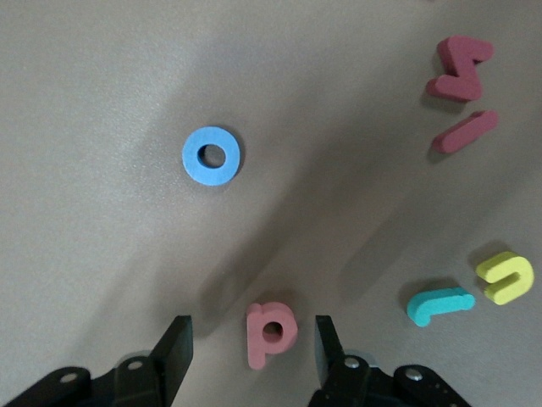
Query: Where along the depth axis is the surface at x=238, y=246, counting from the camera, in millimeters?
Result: 158 mm.
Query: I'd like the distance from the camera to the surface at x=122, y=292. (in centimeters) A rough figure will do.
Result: 16 cm.
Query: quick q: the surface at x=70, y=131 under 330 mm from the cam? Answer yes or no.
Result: Yes.
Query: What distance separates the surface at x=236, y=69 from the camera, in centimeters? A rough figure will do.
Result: 14 cm.
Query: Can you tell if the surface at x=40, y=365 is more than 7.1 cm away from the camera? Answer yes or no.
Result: Yes.
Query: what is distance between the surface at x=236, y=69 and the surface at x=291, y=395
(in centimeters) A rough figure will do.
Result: 17 cm.
